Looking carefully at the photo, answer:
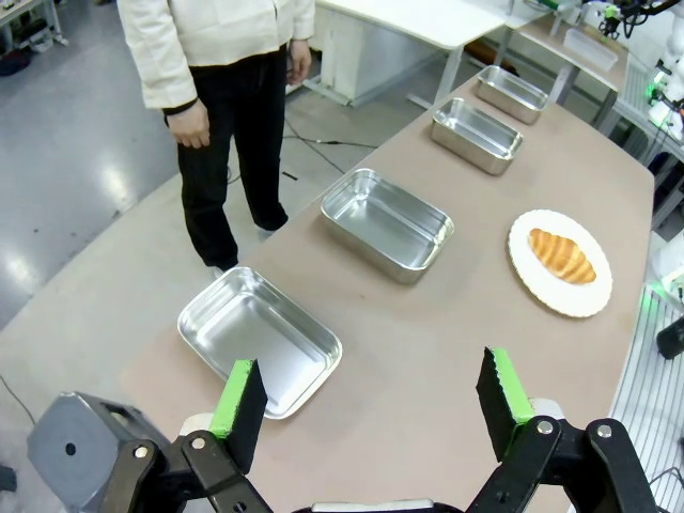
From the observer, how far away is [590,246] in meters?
0.64

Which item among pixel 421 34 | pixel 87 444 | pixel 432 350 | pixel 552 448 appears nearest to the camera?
pixel 552 448

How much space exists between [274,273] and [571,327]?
0.48 meters

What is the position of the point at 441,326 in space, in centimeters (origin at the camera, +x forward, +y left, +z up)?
(53.4, -14.2, -9.1)

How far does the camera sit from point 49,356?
1.26 m

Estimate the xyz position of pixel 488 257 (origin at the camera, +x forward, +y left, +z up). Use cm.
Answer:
(61.1, -24.3, 0.9)

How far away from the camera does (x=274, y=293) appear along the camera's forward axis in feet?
1.59

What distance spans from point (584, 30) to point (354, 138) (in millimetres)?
1441

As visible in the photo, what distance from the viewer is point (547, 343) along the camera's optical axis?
0.53 m

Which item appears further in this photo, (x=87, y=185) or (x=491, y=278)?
(x=87, y=185)

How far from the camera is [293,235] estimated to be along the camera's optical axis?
592mm

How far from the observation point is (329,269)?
0.57m

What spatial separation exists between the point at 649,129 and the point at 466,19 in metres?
0.91

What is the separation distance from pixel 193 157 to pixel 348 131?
1286 mm

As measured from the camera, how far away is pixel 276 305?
19.38 inches

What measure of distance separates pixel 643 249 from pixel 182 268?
1.61 meters

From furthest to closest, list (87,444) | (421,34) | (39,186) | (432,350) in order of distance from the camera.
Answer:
(39,186)
(421,34)
(87,444)
(432,350)

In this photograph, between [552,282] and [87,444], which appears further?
[87,444]

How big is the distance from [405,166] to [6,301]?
6.096 ft

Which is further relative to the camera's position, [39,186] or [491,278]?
[39,186]

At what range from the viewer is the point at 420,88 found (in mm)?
2462

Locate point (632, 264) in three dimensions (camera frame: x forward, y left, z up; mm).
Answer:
(645, -602, -5)

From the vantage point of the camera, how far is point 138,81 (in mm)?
2264
